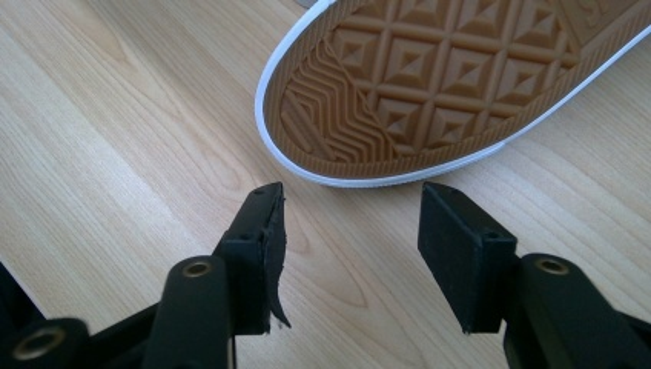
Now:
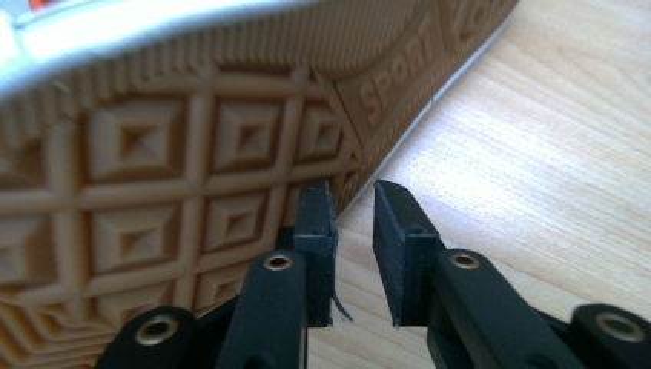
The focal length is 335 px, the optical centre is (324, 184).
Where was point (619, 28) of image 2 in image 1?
out of view
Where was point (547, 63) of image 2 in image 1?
out of view
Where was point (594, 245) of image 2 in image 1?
out of view
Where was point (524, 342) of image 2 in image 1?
on the gripper
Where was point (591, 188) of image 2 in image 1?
out of view
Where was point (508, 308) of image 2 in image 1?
on the gripper
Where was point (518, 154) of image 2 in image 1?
out of view
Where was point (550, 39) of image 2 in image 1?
out of view
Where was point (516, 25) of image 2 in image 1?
out of view
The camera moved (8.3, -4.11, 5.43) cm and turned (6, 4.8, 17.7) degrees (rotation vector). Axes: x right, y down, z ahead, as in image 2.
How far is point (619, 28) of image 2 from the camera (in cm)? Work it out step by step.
Same point in image 1: out of view, so can't triangulate
Estimated depth: about 15.4 cm
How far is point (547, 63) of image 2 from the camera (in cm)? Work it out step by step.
Same point in image 1: out of view, so can't triangulate
Estimated depth: about 15.0 cm
